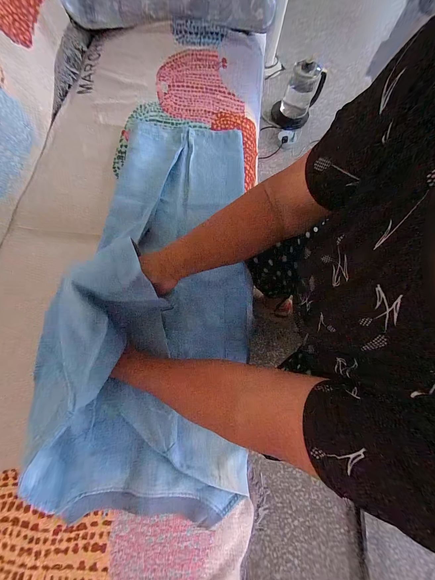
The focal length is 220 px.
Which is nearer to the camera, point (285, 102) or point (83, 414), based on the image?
point (83, 414)

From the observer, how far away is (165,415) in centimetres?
33.3

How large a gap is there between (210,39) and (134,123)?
1.331 ft

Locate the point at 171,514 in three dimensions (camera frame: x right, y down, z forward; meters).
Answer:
(-0.066, 0.322, 0.309)

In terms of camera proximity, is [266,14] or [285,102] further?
[285,102]

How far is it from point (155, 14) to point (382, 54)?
2.212ft

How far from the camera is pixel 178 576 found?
0.293 meters

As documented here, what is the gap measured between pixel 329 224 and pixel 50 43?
91.2 cm

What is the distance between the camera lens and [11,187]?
51.9 centimetres

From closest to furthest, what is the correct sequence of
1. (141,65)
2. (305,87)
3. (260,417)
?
(260,417) < (141,65) < (305,87)

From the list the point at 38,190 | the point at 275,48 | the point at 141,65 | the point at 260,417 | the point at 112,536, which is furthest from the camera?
the point at 275,48

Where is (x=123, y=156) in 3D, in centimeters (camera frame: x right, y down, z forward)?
(-23.8, -33.9, 54.6)

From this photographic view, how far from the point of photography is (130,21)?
2.217 ft

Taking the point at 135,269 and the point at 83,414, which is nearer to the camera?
the point at 135,269

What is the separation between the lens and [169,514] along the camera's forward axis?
1.015ft

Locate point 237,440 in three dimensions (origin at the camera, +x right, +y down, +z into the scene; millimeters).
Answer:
(23, 174, 251)

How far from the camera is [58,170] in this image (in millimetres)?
506

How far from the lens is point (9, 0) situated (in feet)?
1.717

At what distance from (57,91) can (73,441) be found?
34.82 inches

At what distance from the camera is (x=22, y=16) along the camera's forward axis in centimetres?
54.3

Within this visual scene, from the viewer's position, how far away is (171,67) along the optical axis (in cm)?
65.1

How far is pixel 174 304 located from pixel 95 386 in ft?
0.566

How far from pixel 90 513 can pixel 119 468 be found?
0.223ft
